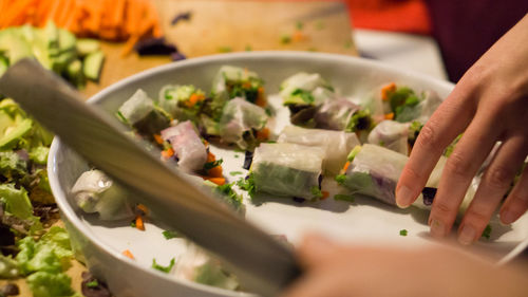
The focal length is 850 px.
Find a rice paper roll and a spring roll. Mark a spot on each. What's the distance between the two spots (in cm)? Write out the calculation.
Rice paper roll: pixel (382, 174), depth: about 55.6 cm
Spring roll: pixel (323, 142), depth: about 58.8 cm
Gap in the image plane: about 4.3 cm
Depth gap = 58.8 - 55.6 = 3.2 cm
Distance = sqrt(gap in the image plane^2 + depth gap^2) = sqrt(4.3^2 + 3.2^2) = 5.4 cm
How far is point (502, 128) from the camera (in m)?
0.49
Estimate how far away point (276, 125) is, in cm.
63.6
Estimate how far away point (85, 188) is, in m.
0.53
